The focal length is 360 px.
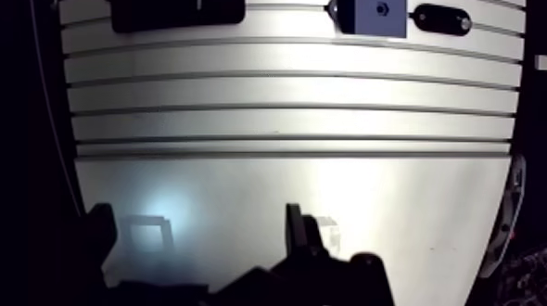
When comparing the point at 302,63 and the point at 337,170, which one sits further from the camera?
the point at 337,170

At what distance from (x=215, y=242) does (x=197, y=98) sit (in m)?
0.250

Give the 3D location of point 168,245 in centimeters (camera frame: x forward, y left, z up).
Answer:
(60.1, 18.8, -16.4)

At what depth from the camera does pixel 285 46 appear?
508mm

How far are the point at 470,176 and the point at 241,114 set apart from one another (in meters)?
0.422

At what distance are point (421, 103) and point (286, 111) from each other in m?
0.221

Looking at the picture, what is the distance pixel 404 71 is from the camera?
20.60 inches

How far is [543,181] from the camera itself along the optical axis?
67.34 inches

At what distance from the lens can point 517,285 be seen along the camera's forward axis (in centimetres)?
170.3

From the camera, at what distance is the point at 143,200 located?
1.868ft

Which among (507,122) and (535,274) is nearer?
(507,122)

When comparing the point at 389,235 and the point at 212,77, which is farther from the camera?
the point at 389,235

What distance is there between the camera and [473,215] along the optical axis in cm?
60.5

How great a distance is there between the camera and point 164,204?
573 millimetres

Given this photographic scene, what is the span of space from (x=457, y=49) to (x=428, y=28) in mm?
74

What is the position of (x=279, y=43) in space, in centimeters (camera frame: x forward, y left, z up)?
(50.8, -0.9, 16.2)

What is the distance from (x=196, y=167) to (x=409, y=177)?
354mm

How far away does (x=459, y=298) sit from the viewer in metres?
0.679

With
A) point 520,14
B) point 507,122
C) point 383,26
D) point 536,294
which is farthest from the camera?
point 536,294

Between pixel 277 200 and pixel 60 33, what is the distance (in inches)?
18.03

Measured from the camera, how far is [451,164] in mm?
568

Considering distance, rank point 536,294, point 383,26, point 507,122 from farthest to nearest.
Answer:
point 536,294 > point 507,122 > point 383,26

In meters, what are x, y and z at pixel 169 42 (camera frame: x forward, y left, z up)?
(0.501, 0.155, 0.168)
